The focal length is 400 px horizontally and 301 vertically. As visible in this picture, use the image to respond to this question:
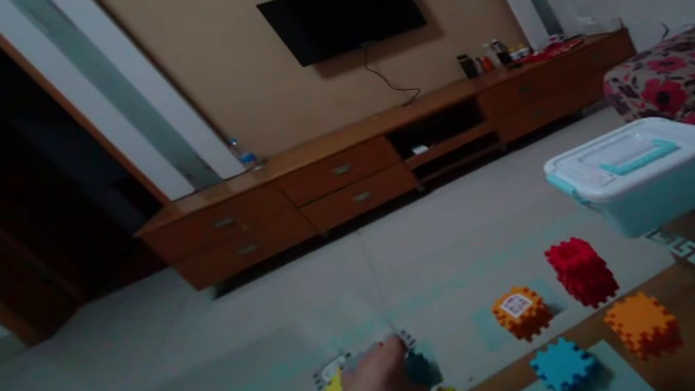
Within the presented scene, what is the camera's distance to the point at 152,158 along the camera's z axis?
2.413 m

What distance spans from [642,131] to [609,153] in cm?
8.4

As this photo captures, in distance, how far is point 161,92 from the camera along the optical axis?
2135 millimetres

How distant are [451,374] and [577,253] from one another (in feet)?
2.561

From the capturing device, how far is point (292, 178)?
6.511 feet

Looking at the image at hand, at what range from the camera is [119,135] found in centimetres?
228.9

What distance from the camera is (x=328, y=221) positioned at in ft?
7.265

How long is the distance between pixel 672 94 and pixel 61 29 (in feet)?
7.659

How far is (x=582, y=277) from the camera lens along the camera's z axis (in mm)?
470

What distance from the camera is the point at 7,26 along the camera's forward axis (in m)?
1.912

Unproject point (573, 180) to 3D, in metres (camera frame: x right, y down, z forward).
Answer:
(0.329, -0.017, 0.553)

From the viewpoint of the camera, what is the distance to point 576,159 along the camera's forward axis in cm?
60.5

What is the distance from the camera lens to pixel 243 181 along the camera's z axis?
2.416 metres

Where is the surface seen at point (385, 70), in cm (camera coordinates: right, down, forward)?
(18.1, -91.5, 218.1)

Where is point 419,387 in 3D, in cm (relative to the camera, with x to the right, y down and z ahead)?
(8.4, 26.0, 50.3)
